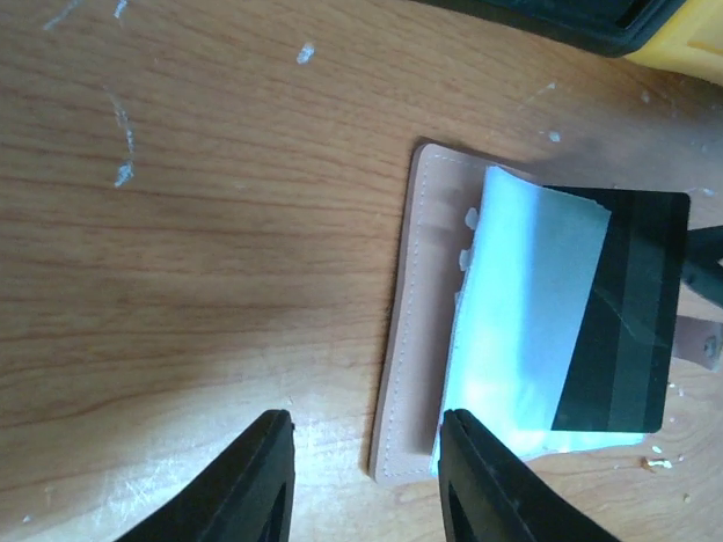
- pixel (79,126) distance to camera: 3.6 inches
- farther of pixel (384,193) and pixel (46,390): pixel (384,193)
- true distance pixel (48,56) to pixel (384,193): 3.3 inches
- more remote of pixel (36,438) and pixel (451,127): pixel (451,127)
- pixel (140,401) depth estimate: 4.0 inches
